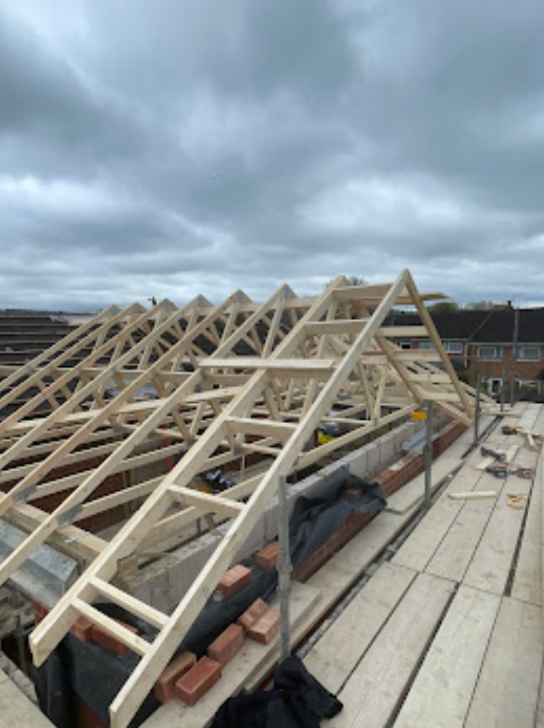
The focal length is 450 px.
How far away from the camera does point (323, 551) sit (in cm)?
430

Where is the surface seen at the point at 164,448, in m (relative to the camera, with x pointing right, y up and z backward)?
(-1.37, -1.08, -5.53)

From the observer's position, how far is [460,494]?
6.17m

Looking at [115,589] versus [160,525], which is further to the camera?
[160,525]

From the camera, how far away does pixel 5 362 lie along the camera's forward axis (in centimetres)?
723

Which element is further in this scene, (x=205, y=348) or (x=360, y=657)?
(x=205, y=348)

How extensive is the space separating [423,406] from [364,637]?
475 centimetres

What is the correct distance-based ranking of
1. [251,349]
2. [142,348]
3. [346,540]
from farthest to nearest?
[251,349]
[142,348]
[346,540]

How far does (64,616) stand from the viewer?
2317 mm

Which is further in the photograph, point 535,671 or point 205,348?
point 205,348

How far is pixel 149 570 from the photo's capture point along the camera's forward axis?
3.37 m

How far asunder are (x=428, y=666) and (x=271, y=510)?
1.73 m

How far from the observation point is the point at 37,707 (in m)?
2.72

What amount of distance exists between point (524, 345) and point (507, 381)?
15.5ft

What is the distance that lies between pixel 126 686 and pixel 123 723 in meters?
0.15

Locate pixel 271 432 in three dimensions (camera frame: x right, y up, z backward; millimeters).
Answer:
(-22, -550, -3523)

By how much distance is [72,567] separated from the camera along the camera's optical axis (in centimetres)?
307

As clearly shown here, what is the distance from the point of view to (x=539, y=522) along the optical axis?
5.50m

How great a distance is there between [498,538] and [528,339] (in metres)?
36.4

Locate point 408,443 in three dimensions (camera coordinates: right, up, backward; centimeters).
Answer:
(213, -131, -738)

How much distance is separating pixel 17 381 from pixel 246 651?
17.6 feet

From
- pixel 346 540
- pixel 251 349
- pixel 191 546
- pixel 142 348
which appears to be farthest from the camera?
pixel 251 349

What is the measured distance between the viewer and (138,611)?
92.3 inches
